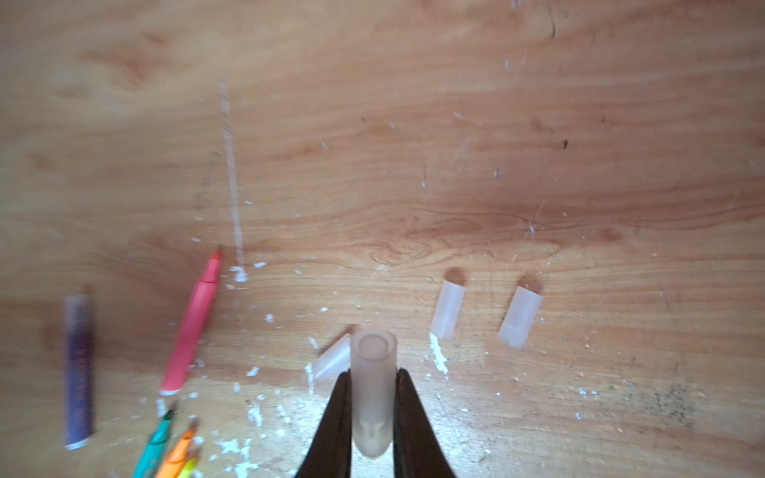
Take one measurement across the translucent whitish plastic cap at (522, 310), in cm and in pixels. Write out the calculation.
Physical span ≈ 3.6 cm
Edges: (509, 344), (530, 291)
Apparent span = √((530 - 509)² + (344 - 291)²) = 57 px
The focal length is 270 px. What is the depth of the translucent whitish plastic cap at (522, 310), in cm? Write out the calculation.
Depth = focal length × physical span / apparent span = 270 × 3.6 / 57 = 17.1 cm
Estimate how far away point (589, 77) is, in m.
0.183
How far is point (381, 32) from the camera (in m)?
0.221
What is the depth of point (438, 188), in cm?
20.1
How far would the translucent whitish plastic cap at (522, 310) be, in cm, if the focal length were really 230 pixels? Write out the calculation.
Depth = focal length × physical span / apparent span = 230 × 3.6 / 57 = 14.5 cm
